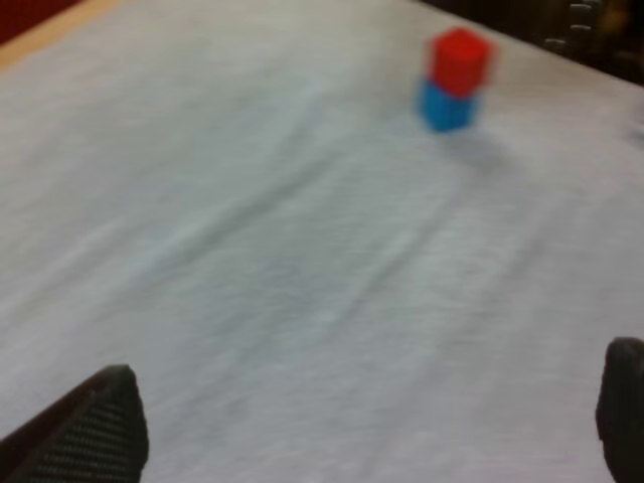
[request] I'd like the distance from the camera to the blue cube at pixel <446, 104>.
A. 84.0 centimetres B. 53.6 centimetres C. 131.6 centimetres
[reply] B
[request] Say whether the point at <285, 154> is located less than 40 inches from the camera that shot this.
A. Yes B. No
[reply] A
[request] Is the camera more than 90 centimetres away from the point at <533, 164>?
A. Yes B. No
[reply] B
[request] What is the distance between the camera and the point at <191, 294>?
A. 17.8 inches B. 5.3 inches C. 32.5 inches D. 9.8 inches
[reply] A
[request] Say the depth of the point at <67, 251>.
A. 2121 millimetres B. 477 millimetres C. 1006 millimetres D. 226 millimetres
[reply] B
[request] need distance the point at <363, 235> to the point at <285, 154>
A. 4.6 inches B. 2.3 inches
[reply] A
